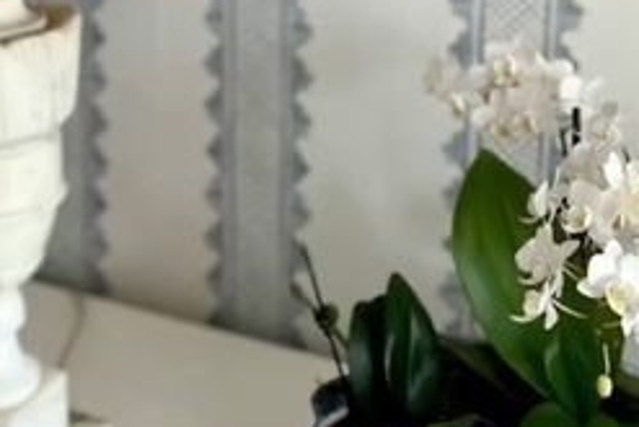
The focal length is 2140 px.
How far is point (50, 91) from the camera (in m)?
1.176
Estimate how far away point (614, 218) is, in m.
1.019
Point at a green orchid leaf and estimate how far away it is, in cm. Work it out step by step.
Pixel: (498, 265)
Edges: (479, 153), (534, 389)
Apparent size = √((534 − 479)² + (389 − 153)²) = 242 px
True size ≈ 12.6 cm
Distance from the camera = focal length × true size ÷ apparent size = 2140 × 12.6 ÷ 242 = 111.4 cm
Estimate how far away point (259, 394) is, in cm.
130.8
